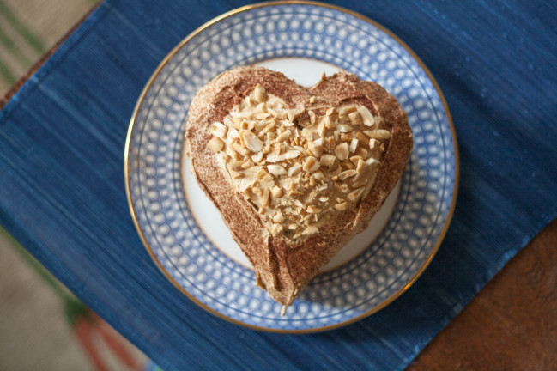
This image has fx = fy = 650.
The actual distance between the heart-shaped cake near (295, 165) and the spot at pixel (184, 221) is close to 11.1 cm.
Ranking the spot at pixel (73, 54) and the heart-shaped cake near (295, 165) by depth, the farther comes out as the spot at pixel (73, 54).
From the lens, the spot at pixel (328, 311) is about 42.1 cm away.
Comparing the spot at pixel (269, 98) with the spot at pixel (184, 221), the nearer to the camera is the spot at pixel (269, 98).
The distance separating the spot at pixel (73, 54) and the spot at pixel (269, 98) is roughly 15.7 cm.
